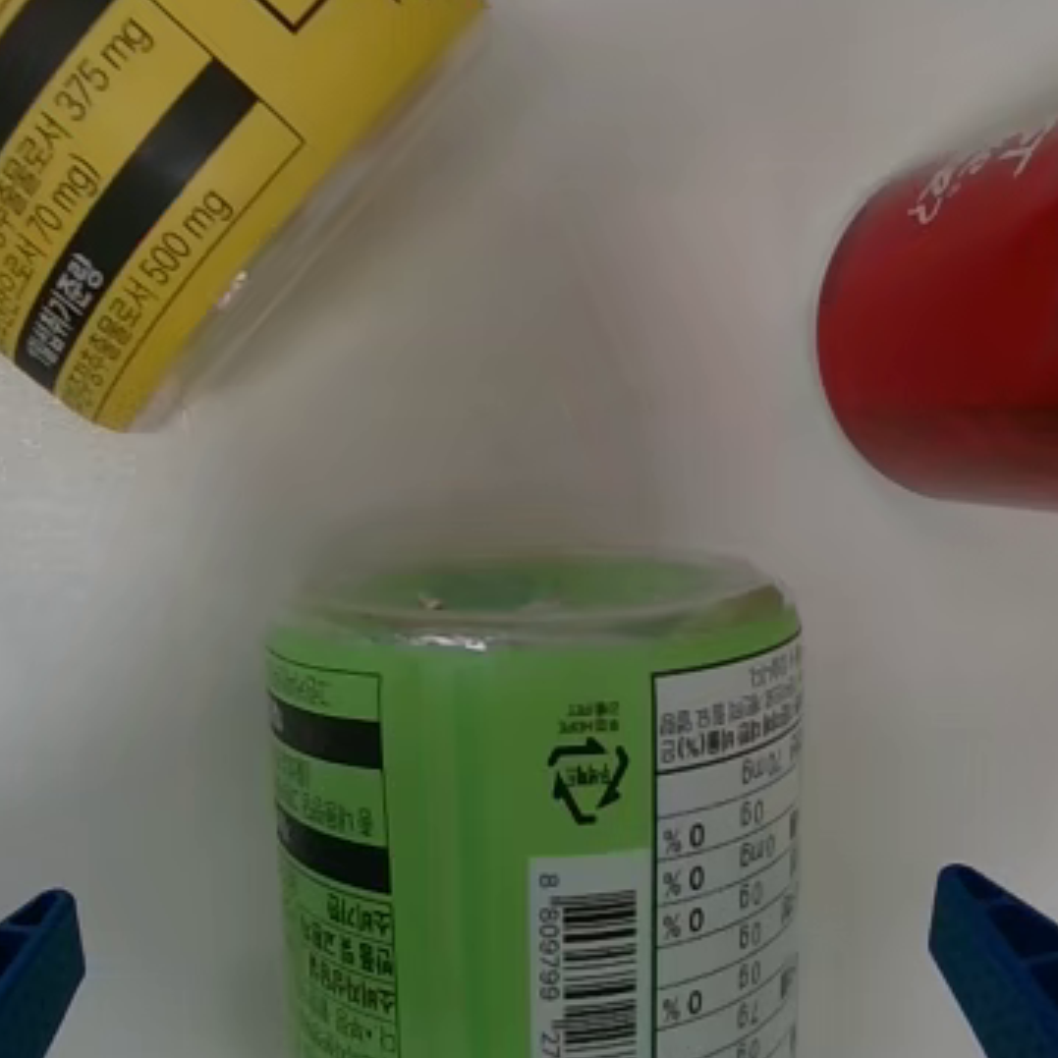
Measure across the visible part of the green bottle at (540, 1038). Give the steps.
True size ≈ 5.8 cm
Edges: (293, 1038), (794, 1038)
Apparent size = 794 - 293 = 501 px
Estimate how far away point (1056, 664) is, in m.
0.197
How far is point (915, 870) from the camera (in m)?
0.196
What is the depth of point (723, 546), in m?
0.180
